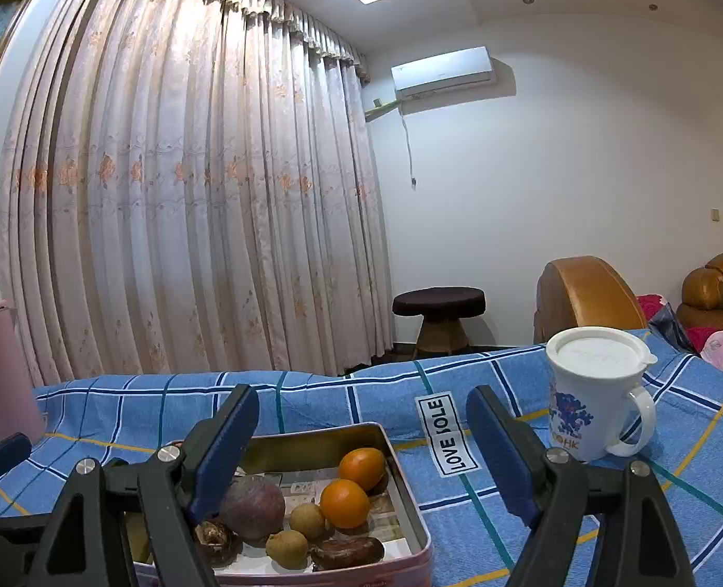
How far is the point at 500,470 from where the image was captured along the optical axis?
84 millimetres

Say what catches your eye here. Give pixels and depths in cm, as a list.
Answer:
- white lidded mug [595, 392]: 18.3 cm
- purple fruit [253, 508]: 16.4 cm

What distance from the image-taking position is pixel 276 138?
1.566 m

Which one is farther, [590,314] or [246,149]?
[246,149]

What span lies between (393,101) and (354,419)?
2.681 m

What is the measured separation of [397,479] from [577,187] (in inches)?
96.65

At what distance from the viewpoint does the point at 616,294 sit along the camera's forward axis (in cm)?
88.5

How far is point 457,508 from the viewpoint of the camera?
192mm

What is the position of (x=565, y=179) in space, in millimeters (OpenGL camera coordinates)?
(1495, 847, -1898)

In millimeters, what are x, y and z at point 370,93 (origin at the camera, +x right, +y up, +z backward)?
(80, 1756, -2410)

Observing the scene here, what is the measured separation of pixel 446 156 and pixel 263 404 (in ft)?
7.934

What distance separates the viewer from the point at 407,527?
18.0cm

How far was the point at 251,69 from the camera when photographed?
1.345 m

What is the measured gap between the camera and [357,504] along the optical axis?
0.183 metres

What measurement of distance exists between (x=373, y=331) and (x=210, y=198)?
153.1cm

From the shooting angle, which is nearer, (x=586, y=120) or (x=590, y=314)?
(x=590, y=314)

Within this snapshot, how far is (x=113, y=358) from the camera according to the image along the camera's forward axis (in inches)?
33.93

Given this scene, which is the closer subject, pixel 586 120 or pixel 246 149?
pixel 246 149
